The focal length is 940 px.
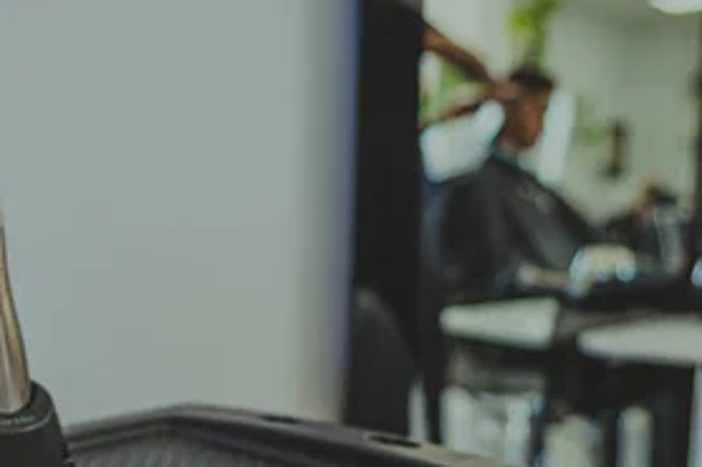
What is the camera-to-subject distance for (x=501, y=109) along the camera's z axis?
1340mm

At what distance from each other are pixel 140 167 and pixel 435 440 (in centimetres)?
50

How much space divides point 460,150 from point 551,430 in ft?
1.55

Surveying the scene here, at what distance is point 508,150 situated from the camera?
53.0 inches

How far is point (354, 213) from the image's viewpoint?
3.33 feet

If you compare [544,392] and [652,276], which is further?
[652,276]

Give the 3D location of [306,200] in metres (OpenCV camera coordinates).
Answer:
(-0.04, -0.03, 0.97)

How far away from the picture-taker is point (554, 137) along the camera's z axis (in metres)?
1.55

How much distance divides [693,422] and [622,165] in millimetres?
538

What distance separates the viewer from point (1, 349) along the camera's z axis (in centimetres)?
53

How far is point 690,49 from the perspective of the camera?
187 centimetres

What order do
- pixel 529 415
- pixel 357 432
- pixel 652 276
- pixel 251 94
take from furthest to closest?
pixel 652 276 → pixel 529 415 → pixel 251 94 → pixel 357 432

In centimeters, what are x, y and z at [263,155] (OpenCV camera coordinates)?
(-8, -7, 92)

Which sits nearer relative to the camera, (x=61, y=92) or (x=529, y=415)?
(x=61, y=92)

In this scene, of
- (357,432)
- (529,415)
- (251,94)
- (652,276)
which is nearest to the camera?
(357,432)

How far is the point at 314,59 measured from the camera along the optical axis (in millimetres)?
971

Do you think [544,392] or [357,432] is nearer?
[357,432]

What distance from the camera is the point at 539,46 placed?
1489 millimetres

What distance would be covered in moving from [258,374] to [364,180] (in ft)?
0.78

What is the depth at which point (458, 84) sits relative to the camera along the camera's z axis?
1.17m

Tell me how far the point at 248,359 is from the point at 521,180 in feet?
1.98

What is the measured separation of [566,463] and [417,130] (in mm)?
649

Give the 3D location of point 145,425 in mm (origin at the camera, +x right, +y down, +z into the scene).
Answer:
(-154, 144, 696)
